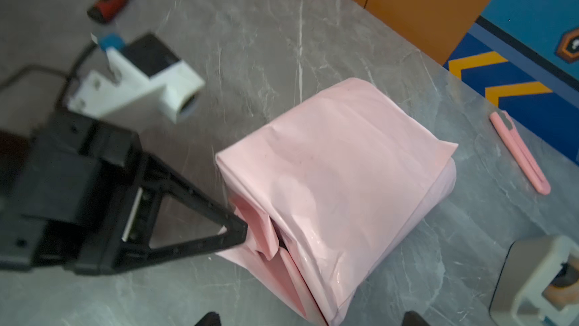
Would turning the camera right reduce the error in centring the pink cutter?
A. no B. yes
B
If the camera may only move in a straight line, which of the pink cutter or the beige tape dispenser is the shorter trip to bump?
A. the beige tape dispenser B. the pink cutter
A
